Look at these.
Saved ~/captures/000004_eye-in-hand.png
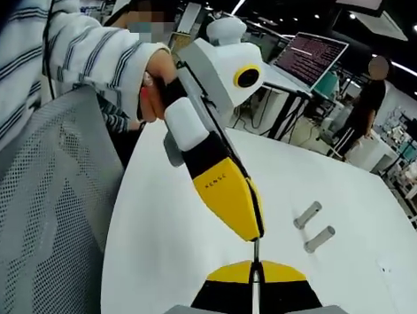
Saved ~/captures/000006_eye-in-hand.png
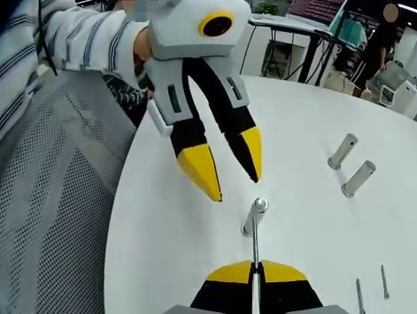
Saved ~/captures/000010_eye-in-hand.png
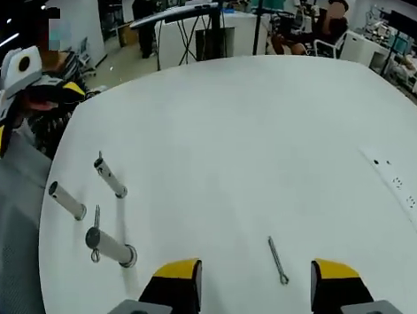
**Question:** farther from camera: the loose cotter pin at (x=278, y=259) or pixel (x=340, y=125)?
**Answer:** Pixel (x=340, y=125).

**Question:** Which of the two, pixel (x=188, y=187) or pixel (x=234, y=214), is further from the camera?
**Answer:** Pixel (x=188, y=187).

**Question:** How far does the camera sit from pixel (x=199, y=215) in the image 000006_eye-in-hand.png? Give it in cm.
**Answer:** 20.9cm.

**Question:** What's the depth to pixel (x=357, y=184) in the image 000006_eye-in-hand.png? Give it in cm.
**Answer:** 19.9cm.

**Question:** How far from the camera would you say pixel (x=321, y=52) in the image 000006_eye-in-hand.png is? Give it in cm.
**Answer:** 143.4cm.

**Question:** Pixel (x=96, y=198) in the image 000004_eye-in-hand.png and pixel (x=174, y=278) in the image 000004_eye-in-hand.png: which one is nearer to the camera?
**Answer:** Pixel (x=174, y=278) in the image 000004_eye-in-hand.png.

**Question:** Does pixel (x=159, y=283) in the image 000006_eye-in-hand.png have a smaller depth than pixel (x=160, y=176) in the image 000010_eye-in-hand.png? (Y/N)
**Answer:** Y.

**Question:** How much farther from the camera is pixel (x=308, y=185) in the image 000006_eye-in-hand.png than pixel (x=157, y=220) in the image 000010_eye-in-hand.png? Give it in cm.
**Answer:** 3.5cm.

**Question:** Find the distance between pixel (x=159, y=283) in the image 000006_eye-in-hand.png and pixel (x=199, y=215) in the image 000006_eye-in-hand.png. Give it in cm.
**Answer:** 9.2cm.

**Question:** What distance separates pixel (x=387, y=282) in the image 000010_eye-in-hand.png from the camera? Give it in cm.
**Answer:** 10.0cm.

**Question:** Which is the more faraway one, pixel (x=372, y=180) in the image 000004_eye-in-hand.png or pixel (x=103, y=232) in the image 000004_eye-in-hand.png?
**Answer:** Pixel (x=372, y=180) in the image 000004_eye-in-hand.png.

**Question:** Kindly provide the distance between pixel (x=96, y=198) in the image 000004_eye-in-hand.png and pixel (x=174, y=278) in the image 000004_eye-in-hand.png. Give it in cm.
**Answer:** 16.2cm.

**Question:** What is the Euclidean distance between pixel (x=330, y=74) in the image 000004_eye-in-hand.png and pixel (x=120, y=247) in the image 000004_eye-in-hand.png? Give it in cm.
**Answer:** 193.9cm.

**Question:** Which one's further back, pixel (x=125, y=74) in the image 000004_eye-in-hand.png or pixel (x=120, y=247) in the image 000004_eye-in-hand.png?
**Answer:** Pixel (x=120, y=247) in the image 000004_eye-in-hand.png.

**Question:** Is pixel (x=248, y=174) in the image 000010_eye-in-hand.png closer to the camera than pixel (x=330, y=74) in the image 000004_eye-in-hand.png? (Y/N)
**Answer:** Y.

